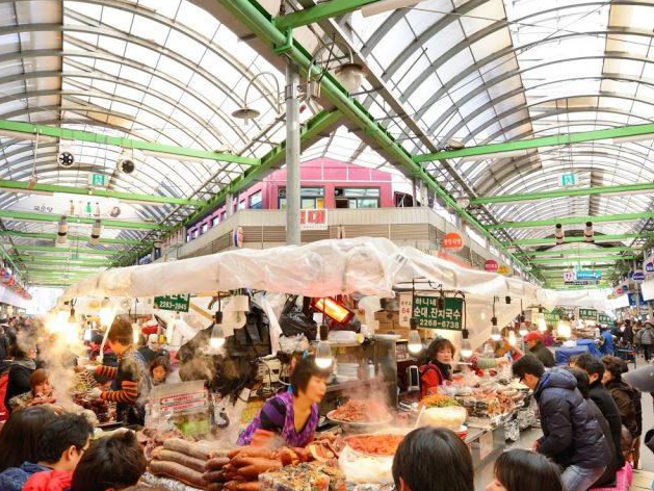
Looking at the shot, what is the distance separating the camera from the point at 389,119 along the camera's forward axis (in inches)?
560

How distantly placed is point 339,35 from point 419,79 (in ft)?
14.5

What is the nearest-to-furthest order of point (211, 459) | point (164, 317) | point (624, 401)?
1. point (211, 459)
2. point (624, 401)
3. point (164, 317)

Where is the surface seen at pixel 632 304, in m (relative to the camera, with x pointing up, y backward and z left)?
(-4.83, -43.41, -25.28)

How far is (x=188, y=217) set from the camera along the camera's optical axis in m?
26.9

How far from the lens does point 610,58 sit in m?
15.2

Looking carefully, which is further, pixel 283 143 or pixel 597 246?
pixel 597 246

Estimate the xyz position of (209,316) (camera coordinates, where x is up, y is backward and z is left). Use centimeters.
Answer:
(-111, -814, 185)

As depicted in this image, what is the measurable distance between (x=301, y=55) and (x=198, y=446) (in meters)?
7.50

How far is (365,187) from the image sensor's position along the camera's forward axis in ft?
66.5

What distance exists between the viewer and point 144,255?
3877cm

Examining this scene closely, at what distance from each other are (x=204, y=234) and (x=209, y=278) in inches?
705

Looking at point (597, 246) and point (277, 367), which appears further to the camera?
point (597, 246)

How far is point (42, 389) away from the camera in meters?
6.97

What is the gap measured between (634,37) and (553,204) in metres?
21.4

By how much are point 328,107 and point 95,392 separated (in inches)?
306

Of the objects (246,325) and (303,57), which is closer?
(246,325)

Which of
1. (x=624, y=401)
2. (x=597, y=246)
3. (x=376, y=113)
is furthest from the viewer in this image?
(x=597, y=246)

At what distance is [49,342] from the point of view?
11.9 metres

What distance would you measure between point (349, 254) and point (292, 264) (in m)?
0.62

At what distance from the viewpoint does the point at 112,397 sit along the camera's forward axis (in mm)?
7429

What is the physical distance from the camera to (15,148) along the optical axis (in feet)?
69.4

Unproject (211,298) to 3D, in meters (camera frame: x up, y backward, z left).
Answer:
(-0.89, -8.87, 1.98)
